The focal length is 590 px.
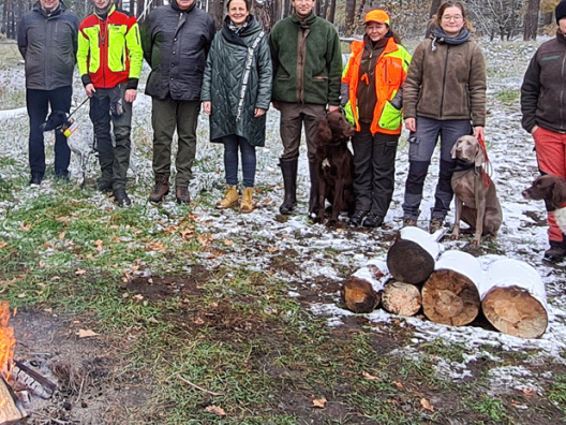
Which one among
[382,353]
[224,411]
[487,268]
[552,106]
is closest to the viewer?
[224,411]

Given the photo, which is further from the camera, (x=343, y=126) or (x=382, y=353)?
(x=343, y=126)

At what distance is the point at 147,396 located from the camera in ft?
10.3

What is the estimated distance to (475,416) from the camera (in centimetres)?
329

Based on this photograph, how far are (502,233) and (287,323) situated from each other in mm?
3101

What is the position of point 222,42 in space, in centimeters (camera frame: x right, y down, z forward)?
(-65, -180, 621)

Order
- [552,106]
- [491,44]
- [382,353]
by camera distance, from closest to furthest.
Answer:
[382,353] < [552,106] < [491,44]

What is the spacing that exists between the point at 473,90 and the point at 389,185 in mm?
1167

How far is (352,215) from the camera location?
6.39 m

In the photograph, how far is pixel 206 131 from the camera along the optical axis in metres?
10.5

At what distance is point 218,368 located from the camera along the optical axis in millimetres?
3497

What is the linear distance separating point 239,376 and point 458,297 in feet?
5.44

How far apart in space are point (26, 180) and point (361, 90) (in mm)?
4166

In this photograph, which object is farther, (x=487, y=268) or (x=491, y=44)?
(x=491, y=44)

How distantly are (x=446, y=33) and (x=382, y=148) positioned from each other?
1199 millimetres

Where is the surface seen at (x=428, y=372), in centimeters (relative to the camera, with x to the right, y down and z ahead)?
(82, 93, 366)

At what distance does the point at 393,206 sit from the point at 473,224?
1179mm

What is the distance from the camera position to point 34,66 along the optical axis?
6.33 m

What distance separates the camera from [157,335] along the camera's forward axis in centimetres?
381

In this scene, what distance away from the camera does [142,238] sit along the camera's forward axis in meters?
5.58

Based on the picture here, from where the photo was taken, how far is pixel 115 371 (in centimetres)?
334

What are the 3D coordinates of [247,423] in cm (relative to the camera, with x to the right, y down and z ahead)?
(-19, 106, 304)
